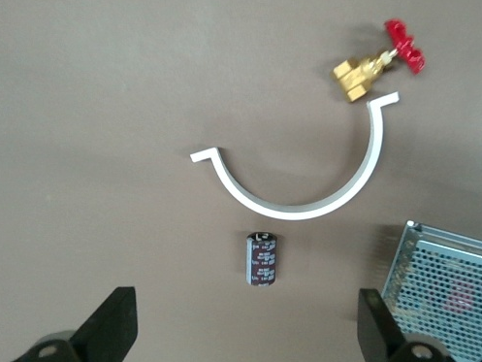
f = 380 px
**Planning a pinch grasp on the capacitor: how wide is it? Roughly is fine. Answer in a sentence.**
It measures about 0.03 metres.

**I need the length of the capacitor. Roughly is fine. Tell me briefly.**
close to 0.05 metres

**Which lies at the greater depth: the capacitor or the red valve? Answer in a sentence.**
That's the capacitor.

